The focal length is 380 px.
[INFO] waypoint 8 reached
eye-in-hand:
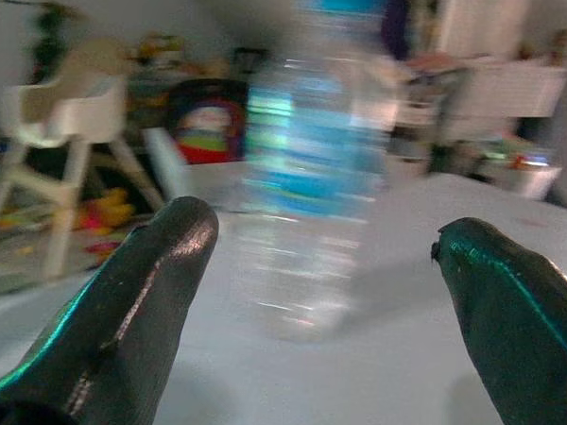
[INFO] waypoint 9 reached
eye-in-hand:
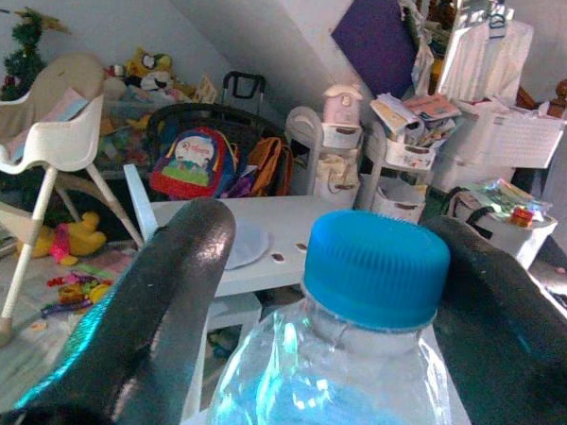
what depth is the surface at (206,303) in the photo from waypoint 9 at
about 8.2 centimeters
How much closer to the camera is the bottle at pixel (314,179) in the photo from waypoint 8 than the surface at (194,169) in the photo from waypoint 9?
106.4 centimeters
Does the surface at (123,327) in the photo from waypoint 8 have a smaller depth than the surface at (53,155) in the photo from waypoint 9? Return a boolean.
true
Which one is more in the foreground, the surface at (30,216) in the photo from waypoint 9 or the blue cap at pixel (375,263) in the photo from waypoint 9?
the blue cap at pixel (375,263) in the photo from waypoint 9
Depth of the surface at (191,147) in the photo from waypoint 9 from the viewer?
about 126.5 centimeters
